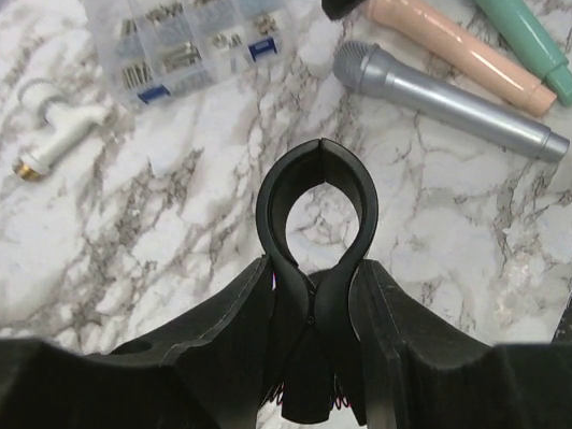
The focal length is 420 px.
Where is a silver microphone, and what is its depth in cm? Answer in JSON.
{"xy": [367, 68], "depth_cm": 39.5}
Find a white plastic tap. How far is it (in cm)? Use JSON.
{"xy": [41, 97], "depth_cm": 42.2}
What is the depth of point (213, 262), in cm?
39.8
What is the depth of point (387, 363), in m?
0.07
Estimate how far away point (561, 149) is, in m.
0.38
